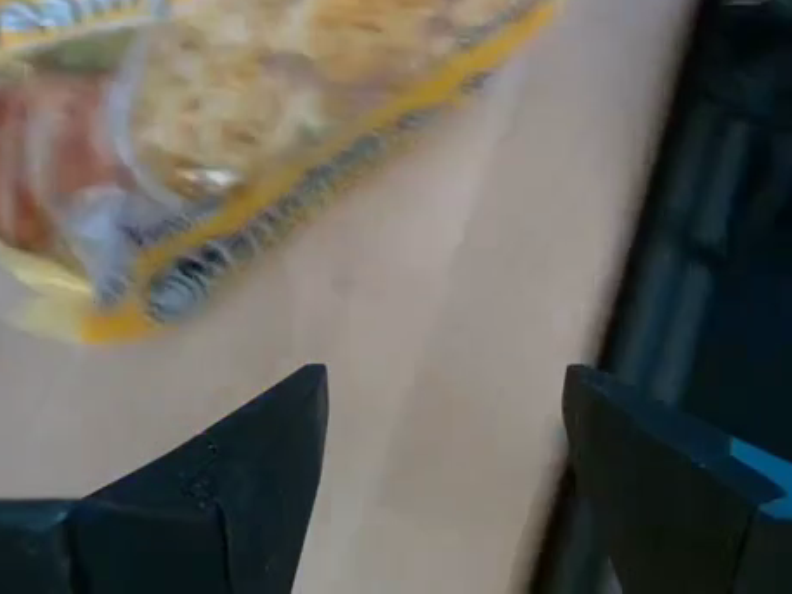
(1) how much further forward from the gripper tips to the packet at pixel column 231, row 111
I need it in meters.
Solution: Something like 0.030 meters.
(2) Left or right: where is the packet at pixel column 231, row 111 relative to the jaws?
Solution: The answer is left.
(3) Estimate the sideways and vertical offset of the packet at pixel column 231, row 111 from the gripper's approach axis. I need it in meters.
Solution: The gripper should go 0.045 meters left and 0.050 meters up.
